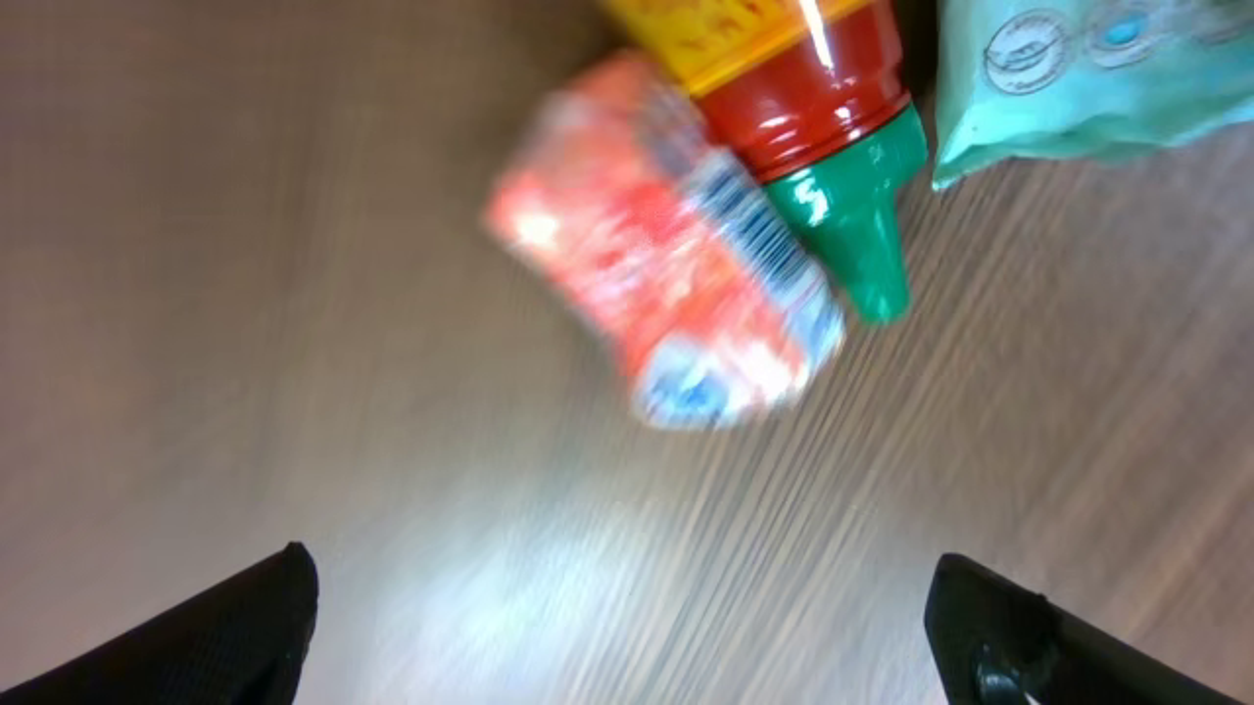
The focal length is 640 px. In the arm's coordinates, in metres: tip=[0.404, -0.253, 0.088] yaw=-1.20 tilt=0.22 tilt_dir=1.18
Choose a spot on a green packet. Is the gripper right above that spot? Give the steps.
Green packet: at (1104, 79)
Going straight down, the gripper lands at: (665, 418)
Gap right in the image: about 0.091 m
Gap up in the image: about 0.079 m
Image right, in the arm's axes = (cos(yaw), sin(yaw)) = (cos(-1.20), sin(-1.20)) = (0.362, -0.932)
Image up, in the arm's axes = (-sin(yaw), cos(yaw)) = (0.932, 0.362)
Move = gap right * image right + gap up * image up = 0.091 * (0.362, -0.932) + 0.079 * (0.932, 0.362) = (0.107, -0.056) m
Goal = tip + move = (0.404, -0.253) + (0.107, -0.056) = (0.511, -0.309) m
Distance to move = sqrt(0.107^2 + (-0.056)^2) = 0.121 m
Lined up (within 0.02 m)? 0.121 >= 0.02, so no
